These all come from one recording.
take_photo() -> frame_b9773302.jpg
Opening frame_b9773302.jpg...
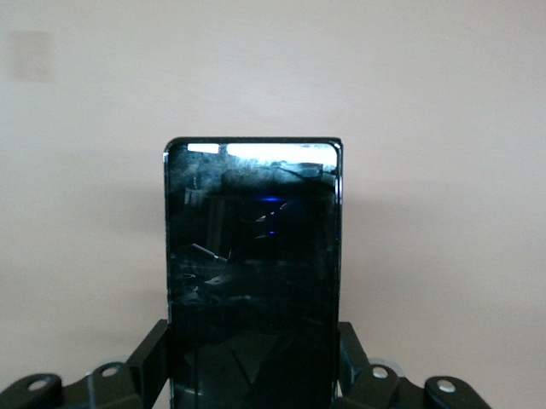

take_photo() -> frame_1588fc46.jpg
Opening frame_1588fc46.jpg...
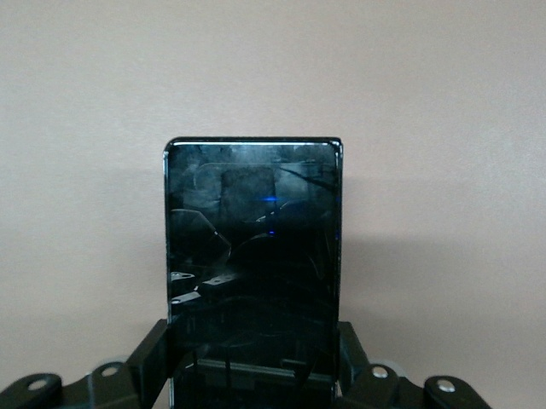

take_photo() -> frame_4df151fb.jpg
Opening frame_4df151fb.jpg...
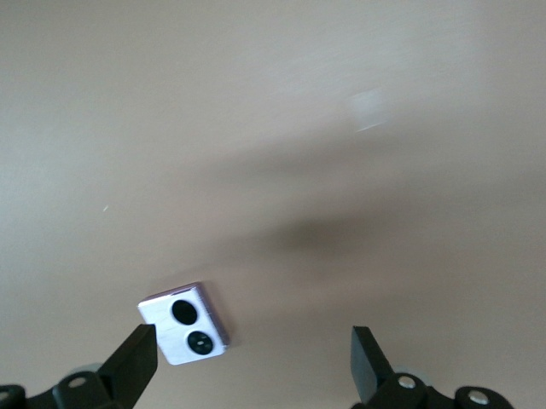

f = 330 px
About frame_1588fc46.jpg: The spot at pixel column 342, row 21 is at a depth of 0.20 m.
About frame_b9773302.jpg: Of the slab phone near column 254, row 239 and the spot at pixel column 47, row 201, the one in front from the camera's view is the slab phone near column 254, row 239.
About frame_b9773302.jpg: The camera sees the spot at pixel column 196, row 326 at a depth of 0.13 m.
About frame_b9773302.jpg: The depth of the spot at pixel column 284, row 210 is 0.12 m.
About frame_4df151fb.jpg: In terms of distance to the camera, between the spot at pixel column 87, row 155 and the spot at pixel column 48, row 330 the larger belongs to the spot at pixel column 48, row 330.
